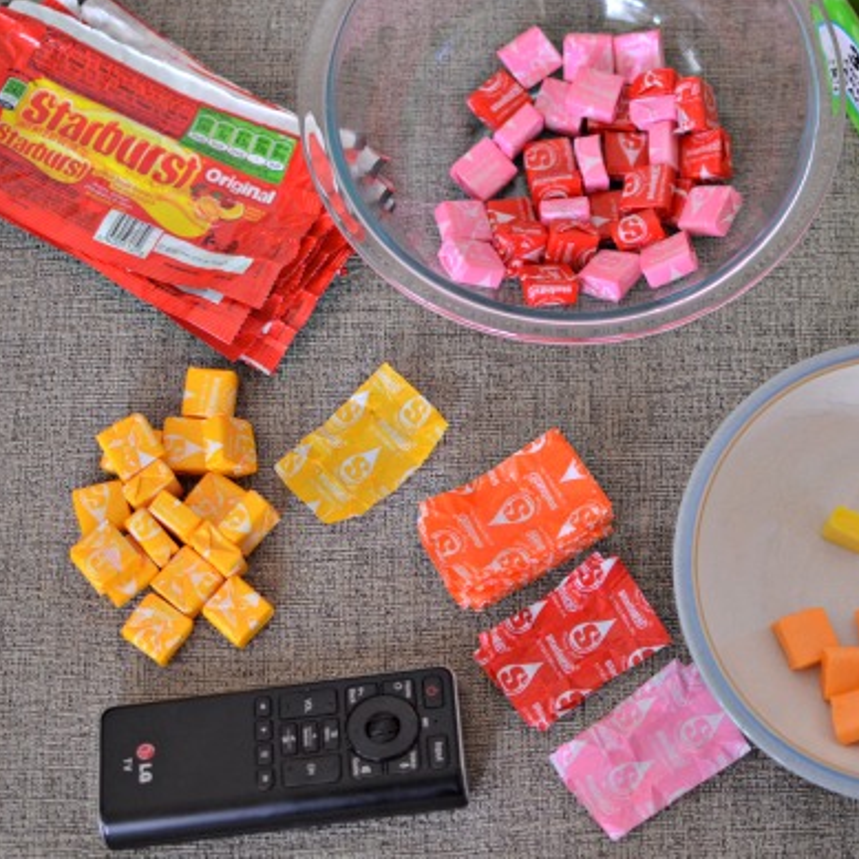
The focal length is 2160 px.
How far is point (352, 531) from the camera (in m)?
0.822
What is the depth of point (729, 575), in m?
0.790
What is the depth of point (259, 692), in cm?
77.6
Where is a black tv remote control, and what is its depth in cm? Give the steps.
Pixel: (281, 756)
Edges: (100, 782), (458, 734)
Size in pixels = √((458 − 100)² + (782 − 734)²) = 361 px
Real size ≈ 12.8 cm
Depth = focal length × real size / size in pixels = 2160 × 12.8 / 361 = 76.6 cm
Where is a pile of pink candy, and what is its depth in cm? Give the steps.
Pixel: (588, 173)
Edges: (444, 268), (712, 89)
Size in pixels = √((712 − 444)² + (268 − 89)²) = 322 px
Real size ≈ 12.6 cm
Depth = focal length × real size / size in pixels = 2160 × 12.6 / 322 = 84.5 cm
